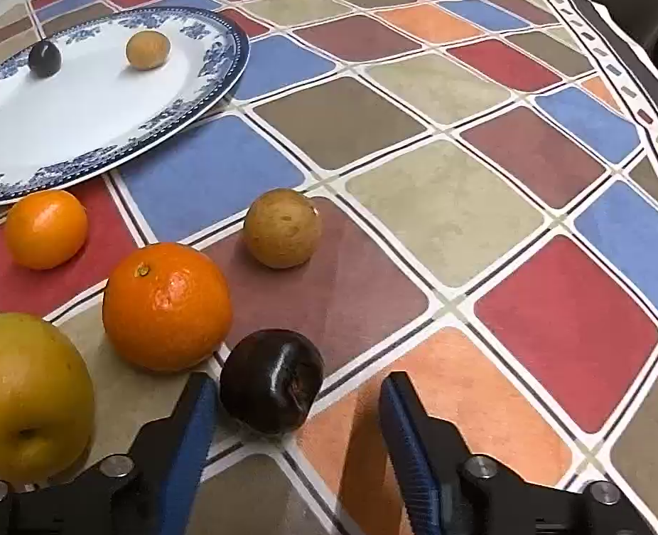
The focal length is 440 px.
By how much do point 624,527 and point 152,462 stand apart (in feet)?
0.306

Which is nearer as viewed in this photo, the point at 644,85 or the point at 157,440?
the point at 157,440

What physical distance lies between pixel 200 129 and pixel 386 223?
10.5cm

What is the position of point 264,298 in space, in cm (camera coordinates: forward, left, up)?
(14.9, 2.2, -1.1)

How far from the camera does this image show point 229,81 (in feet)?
0.669

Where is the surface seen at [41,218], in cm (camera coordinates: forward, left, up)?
(13.6, 10.5, 1.8)

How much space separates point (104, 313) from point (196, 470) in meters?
0.055

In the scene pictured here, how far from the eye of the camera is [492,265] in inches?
6.42

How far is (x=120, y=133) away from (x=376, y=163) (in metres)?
0.129

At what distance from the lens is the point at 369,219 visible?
0.566ft

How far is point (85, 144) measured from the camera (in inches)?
7.61

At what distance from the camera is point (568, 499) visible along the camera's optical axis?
0.234ft

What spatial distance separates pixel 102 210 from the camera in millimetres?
170

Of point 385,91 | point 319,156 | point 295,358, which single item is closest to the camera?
point 295,358

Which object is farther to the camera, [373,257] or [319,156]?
[319,156]

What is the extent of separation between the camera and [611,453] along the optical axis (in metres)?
0.119

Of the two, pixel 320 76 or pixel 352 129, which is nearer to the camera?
pixel 352 129

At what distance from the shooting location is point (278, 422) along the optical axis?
109 mm

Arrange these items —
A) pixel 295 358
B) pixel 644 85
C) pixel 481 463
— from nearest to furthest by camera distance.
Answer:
pixel 481 463 → pixel 295 358 → pixel 644 85

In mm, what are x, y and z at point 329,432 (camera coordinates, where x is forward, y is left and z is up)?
(123, -1, -49)

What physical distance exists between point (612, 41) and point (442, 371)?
42.8cm

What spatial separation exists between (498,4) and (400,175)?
1.004ft

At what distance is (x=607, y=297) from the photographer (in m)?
0.157
